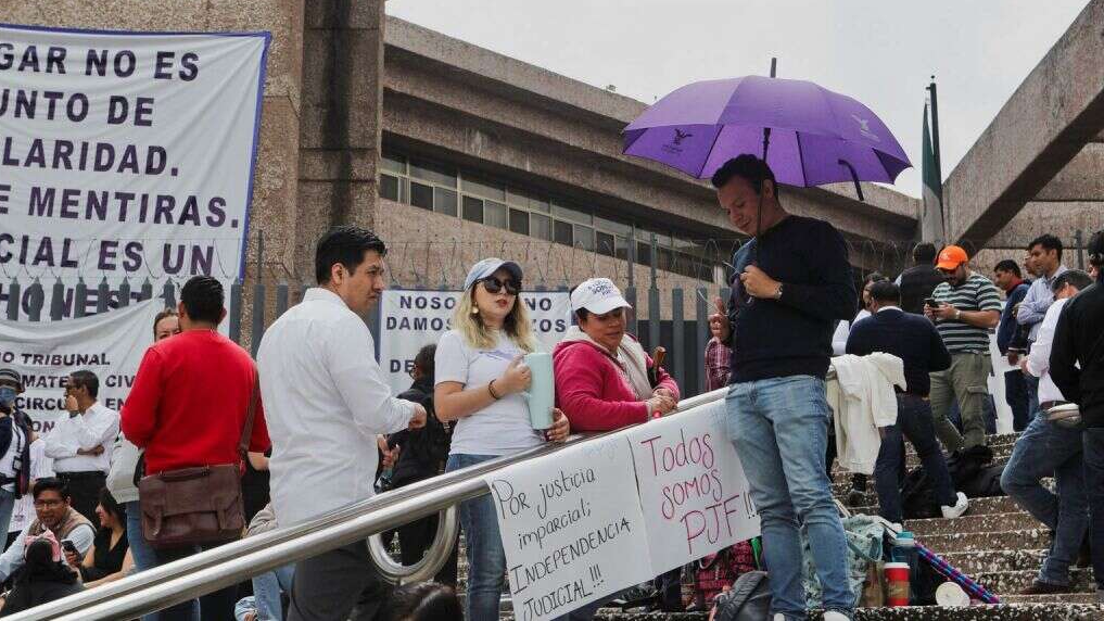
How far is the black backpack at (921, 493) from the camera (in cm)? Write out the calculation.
Endpoints: (919, 467), (919, 518)
True size ≈ 31.8 cm
Apparent size = 518 - 467 = 51 px
Focal length ≈ 1460 px
Distance = focal length * true size / apparent size = 1460 * 31.8 / 51 = 910.4 cm
